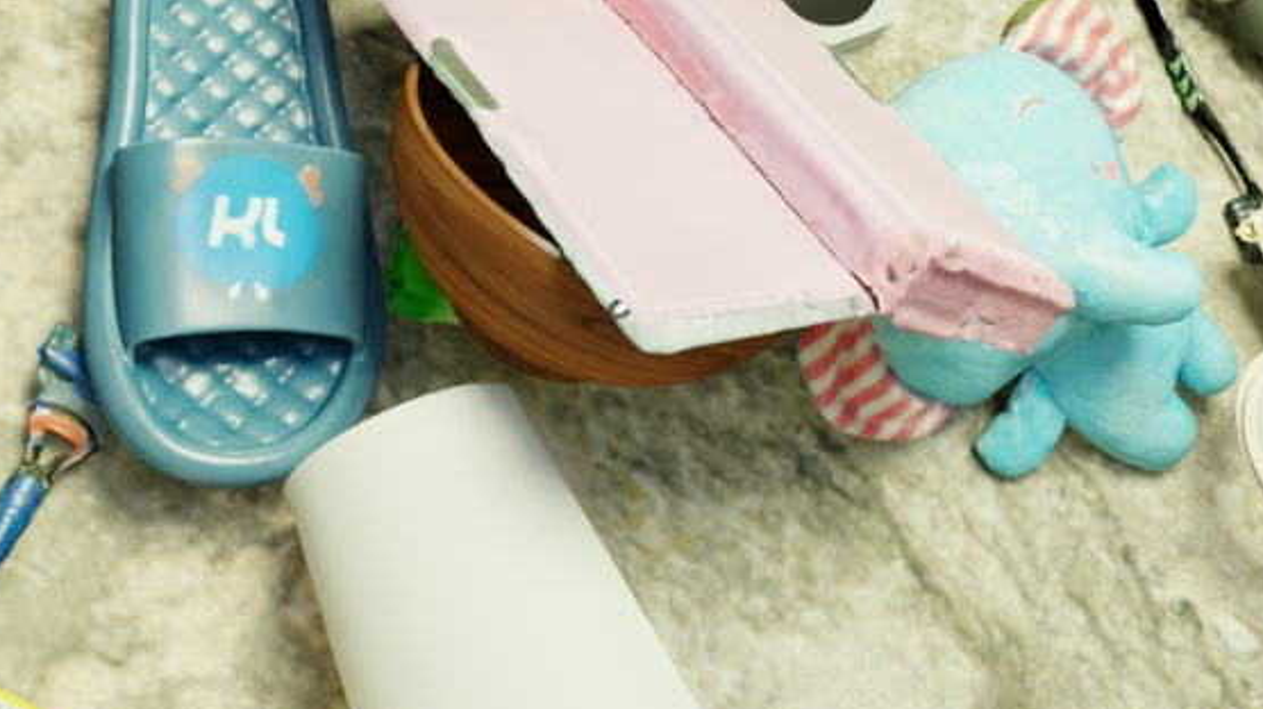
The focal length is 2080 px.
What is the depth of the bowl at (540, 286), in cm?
67.4
